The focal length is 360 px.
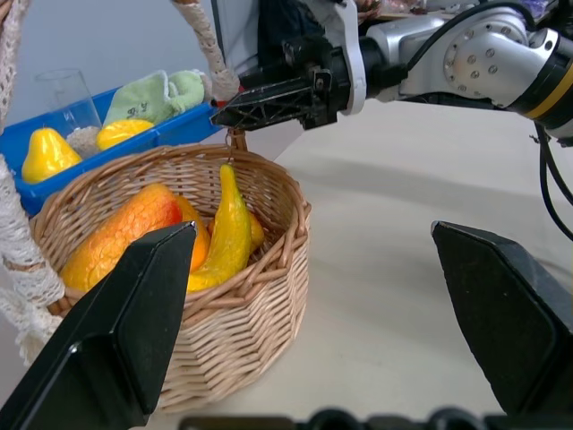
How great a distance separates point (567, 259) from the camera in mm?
322

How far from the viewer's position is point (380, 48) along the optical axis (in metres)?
0.26

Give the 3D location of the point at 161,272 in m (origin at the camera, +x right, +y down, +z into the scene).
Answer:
(-0.027, 0.013, 0.077)

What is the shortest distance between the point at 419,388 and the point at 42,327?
23.1cm

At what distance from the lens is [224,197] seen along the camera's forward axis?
301mm

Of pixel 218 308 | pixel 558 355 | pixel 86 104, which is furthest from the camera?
pixel 86 104

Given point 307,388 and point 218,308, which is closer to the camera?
point 218,308

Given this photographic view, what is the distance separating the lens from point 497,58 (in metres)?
0.24

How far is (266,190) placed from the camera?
0.31 metres

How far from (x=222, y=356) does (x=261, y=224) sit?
140 millimetres

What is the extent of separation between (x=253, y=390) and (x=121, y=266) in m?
0.21

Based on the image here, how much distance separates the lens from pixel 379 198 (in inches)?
16.83

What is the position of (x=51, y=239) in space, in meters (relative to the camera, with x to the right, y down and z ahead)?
(-0.178, 0.018, 0.265)

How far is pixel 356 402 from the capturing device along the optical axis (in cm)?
23.6

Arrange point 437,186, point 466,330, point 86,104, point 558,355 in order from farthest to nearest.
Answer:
point 86,104 → point 437,186 → point 466,330 → point 558,355

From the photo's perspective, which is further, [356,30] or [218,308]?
[356,30]

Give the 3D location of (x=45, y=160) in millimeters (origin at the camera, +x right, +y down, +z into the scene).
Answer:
(-309, -71, 449)

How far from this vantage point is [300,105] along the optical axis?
255mm

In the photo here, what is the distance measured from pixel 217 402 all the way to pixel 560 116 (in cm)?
31.8

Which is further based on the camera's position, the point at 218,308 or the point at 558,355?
the point at 218,308

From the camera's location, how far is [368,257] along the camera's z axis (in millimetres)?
346

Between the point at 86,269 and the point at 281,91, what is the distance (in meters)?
0.18
